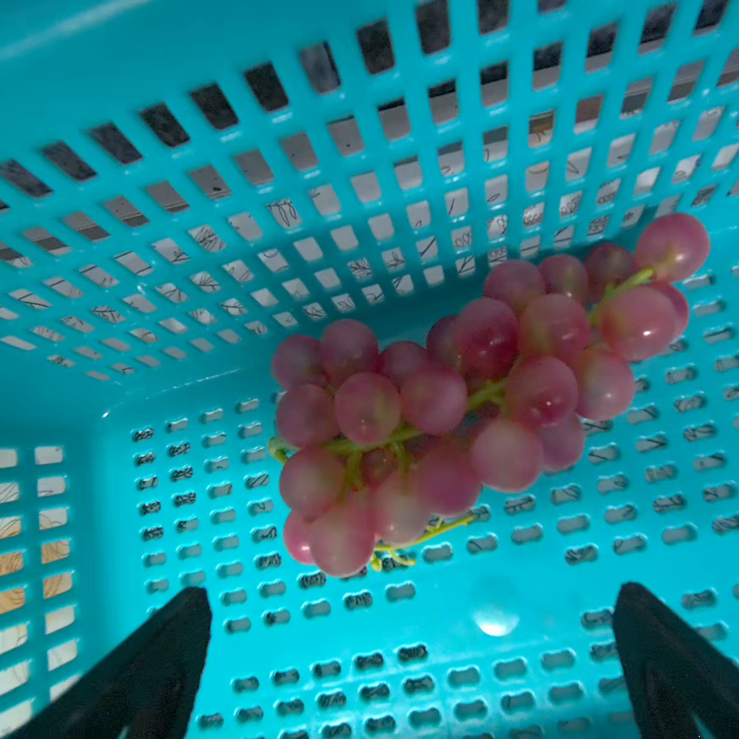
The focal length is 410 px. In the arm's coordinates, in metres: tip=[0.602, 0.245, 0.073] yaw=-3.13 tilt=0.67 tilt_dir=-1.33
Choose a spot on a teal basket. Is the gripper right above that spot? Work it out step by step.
Teal basket: at (115, 191)
Where the gripper would land: (433, 558)
Offset right in the picture ≈ -0.061 m
Offset up in the picture ≈ 0.085 m
Picture right, in the arm's axes = (cos(yaw), sin(yaw)) = (cos(-3.13), sin(-3.13)) = (-1.000, -0.012)
Picture up, in the arm's axes = (-sin(yaw), cos(yaw)) = (0.012, -1.000)
Move = offset right · picture right + offset up · picture up = -0.061 · (-1.000, -0.012) + 0.085 · (0.012, -1.000) = (0.062, -0.084) m
Target = tip + move = (0.602, 0.245) + (0.062, -0.084) = (0.664, 0.161) m
Length of the move = √(0.062² + (-0.084)²) = 0.104 m
Lined up (within 0.02 m)? 0.104 ≥ 0.02, so no
